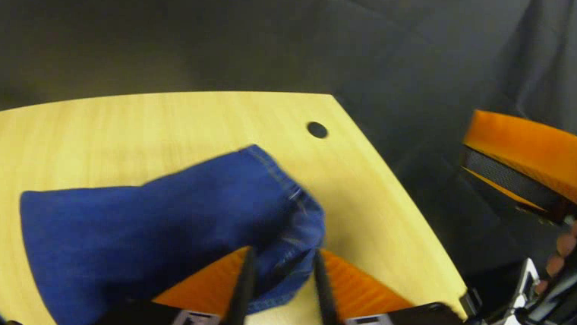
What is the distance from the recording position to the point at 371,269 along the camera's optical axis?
344 mm

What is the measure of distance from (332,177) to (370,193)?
0.337 ft

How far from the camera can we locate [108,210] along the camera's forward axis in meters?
0.208

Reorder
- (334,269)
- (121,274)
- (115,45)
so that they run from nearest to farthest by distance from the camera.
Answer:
(334,269), (121,274), (115,45)

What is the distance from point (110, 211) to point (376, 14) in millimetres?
575

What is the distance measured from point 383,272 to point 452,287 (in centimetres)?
26.1

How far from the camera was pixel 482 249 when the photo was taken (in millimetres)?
651

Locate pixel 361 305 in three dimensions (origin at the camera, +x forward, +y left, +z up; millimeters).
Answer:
(81, -30, -68)

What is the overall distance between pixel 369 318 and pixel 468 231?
3.118 feet

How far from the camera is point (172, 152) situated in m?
0.315

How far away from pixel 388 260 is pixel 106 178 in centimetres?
45.6

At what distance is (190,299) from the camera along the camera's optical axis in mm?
81

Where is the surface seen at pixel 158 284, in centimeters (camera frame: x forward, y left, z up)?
(18.2, 12.5, -13.5)

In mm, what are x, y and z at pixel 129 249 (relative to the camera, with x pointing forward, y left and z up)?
(192, 159, -101)

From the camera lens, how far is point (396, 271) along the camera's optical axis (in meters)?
0.364

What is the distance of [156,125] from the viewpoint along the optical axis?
327 millimetres

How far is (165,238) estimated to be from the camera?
22.2cm

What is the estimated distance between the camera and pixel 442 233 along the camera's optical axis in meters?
0.792

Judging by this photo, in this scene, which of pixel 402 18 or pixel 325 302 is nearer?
pixel 325 302

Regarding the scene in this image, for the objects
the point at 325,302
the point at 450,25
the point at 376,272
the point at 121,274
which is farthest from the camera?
the point at 450,25

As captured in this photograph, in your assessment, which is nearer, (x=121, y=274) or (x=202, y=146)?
(x=121, y=274)

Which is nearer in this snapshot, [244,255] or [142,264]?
[244,255]

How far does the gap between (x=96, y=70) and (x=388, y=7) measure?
55.1 cm
